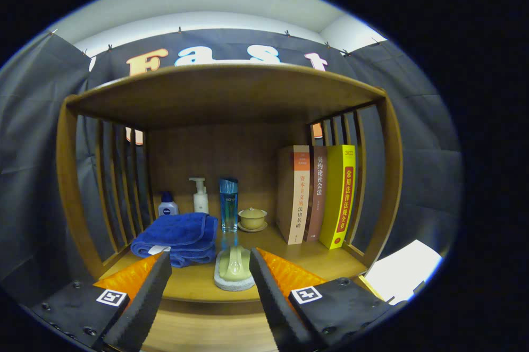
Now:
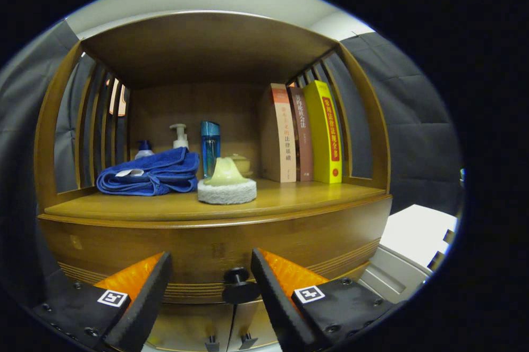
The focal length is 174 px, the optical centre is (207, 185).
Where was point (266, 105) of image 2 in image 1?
[286, 165]
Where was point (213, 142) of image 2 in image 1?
[231, 200]
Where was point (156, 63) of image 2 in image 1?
[169, 114]
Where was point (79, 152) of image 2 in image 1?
[108, 225]
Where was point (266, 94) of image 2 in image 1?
[287, 154]
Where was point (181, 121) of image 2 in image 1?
[200, 171]
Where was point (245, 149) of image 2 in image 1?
[262, 200]
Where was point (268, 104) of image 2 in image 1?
[288, 166]
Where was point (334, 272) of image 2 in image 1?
hidden
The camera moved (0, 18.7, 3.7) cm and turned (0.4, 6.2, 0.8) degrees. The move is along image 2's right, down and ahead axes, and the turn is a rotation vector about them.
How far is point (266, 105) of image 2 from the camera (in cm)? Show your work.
Match in image 1: (286, 165)
Lens distortion: too large to triangulate
Depth ≈ 42.0 cm
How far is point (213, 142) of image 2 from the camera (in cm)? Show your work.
Match in image 1: (231, 200)
Lens distortion: too large to triangulate
Depth ≈ 47.7 cm
